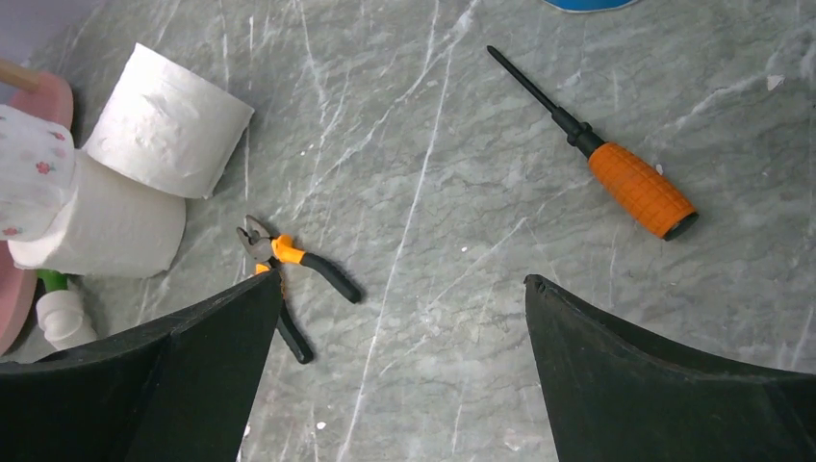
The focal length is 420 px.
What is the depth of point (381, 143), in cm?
34.0
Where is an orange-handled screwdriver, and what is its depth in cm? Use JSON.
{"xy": [652, 201], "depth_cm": 22.3}
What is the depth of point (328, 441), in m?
0.309
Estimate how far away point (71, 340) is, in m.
0.428
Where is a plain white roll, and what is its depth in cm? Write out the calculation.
Pixel: (171, 124)
Edge pixels: (141, 182), (196, 75)
Size in pixels = √((196 − 141)² + (182 − 75)²) = 120 px
Physical size ≈ 10.1 cm
Distance from the camera = focal length × physical size / size in pixels = 420 × 10.1 / 120 = 35.4 cm
